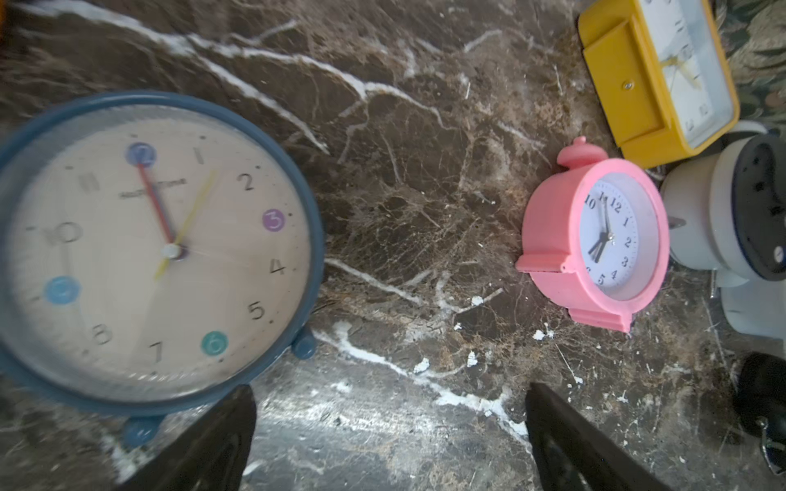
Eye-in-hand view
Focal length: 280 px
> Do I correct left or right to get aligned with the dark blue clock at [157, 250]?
left
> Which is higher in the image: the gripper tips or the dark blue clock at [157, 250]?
the dark blue clock at [157, 250]
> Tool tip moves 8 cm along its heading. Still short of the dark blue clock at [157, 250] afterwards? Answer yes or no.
no
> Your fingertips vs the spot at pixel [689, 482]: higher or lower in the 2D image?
higher
